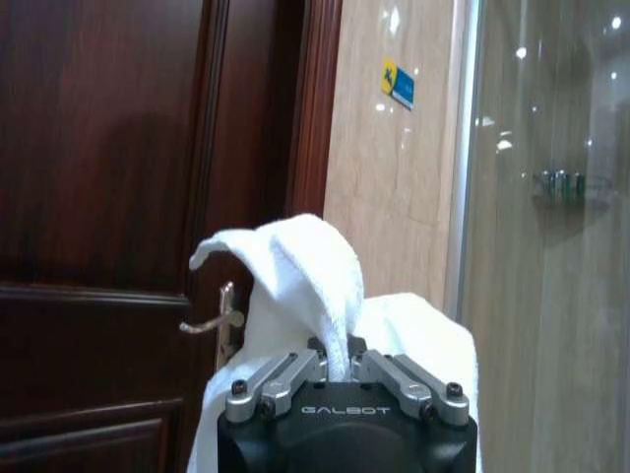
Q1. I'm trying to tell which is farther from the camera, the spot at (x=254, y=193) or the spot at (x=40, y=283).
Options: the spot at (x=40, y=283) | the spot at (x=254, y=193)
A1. the spot at (x=254, y=193)

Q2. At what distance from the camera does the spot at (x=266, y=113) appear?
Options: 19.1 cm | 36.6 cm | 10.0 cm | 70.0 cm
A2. 70.0 cm

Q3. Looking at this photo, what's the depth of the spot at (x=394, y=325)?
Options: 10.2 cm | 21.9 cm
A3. 21.9 cm

